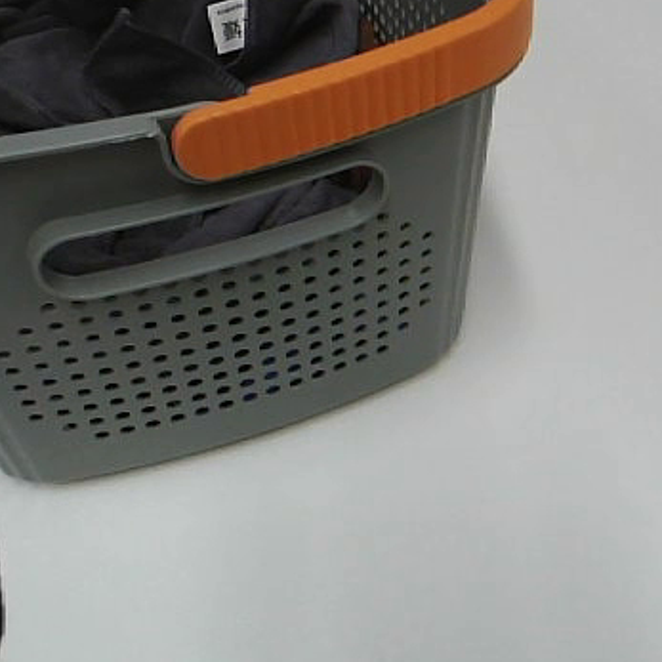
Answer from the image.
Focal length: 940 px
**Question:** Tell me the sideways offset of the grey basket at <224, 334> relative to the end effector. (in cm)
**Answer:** left by 5.2 cm

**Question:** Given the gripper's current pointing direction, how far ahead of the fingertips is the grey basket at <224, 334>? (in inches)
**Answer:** 9.0 in

